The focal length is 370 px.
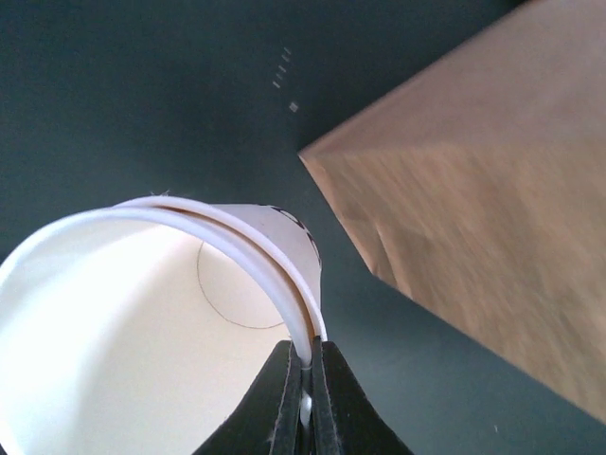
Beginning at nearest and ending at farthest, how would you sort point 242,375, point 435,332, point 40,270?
point 40,270, point 242,375, point 435,332

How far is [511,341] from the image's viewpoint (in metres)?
0.169

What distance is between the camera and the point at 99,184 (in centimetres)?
26.1

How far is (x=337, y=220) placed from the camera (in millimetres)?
308

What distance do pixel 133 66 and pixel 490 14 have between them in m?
0.297

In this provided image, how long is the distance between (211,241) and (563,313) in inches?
4.50

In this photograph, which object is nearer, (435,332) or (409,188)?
(409,188)

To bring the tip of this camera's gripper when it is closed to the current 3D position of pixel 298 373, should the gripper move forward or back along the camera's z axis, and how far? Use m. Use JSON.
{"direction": "back", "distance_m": 0.020}

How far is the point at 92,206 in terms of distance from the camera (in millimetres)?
262

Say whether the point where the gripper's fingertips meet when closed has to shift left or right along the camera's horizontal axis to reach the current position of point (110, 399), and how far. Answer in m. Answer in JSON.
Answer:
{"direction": "left", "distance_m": 0.064}

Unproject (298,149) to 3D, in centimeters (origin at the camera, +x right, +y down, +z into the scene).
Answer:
(-0.4, -6.4, 29.3)

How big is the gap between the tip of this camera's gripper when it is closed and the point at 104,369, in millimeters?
74

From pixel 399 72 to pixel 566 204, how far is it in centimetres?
24.6

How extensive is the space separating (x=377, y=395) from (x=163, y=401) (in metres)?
0.257

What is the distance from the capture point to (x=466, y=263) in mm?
169

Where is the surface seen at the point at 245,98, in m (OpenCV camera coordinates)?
(-0.044, -0.099, 0.277)

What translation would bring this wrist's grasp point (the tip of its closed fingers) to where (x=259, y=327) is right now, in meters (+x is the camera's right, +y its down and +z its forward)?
(-0.021, 0.013, 0.079)

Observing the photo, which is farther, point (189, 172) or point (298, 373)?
point (189, 172)

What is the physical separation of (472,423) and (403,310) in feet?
0.501

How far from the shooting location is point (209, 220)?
3.53 inches

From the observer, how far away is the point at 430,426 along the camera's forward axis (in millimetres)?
360

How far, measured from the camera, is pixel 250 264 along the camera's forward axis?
0.081 meters

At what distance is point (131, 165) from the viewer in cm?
26.4

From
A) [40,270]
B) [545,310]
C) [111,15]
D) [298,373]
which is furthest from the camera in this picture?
[111,15]

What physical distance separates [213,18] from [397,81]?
0.151 m

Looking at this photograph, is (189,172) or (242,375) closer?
(242,375)

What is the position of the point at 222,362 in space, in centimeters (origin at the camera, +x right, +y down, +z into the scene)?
(-3.4, 5.5, 15.5)
